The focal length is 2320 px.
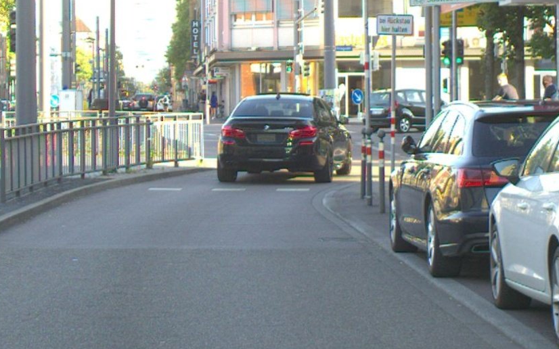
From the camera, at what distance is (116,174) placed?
36823 millimetres

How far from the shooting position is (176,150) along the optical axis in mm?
41166

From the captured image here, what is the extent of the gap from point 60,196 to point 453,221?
1247 centimetres

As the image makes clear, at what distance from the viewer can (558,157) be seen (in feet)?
49.9

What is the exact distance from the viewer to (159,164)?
132 ft

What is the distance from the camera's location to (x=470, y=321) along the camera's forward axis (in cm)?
1573

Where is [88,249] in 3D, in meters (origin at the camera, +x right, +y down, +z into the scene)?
(-1.84, 0.71, 22.25)

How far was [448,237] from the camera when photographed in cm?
1910

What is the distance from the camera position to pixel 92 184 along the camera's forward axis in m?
33.9

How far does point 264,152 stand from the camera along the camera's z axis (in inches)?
1471

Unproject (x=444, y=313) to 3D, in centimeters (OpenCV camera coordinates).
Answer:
(115, 96, 1619)

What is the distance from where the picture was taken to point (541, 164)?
15.3 meters

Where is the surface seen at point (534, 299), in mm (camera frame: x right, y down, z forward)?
(1734, 841, 15872)
